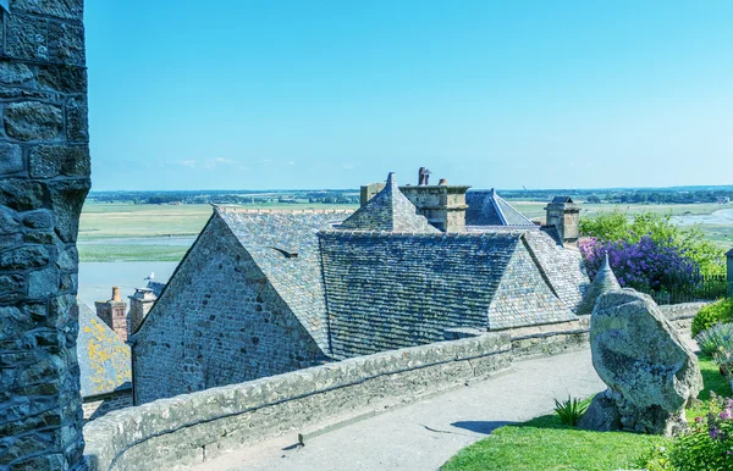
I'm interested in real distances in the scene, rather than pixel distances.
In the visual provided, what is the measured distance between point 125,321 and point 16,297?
20.6 m

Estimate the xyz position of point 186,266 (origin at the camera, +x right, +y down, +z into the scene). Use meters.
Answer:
(-4.83, 0.84, 18.05)

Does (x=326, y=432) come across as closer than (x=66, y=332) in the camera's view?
No

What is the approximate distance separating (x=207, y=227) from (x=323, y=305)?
3853mm

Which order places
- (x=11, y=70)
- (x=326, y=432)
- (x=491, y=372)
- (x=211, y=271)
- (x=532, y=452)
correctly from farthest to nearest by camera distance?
(x=211, y=271) > (x=491, y=372) > (x=326, y=432) > (x=532, y=452) > (x=11, y=70)

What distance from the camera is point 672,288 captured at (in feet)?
84.2

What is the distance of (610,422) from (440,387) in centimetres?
402

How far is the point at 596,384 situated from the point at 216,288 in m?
9.40

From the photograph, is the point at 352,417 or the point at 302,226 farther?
the point at 302,226

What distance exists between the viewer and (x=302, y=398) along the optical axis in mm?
11094

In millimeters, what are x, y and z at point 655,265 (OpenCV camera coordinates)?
(11169, 1157, 26016)

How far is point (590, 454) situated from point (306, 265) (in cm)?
1065

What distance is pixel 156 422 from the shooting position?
29.6 feet

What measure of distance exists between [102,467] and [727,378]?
415 inches

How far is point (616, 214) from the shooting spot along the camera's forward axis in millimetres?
43375

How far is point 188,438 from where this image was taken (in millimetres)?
9523

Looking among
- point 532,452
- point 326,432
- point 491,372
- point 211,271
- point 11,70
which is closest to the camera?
point 11,70

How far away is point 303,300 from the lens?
16438 millimetres

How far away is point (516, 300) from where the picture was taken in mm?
16156

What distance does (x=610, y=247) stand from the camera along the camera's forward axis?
2752 cm

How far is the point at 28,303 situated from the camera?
475 centimetres

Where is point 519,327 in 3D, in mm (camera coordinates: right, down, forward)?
(3610, 2172, 15844)

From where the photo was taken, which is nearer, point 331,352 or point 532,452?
point 532,452
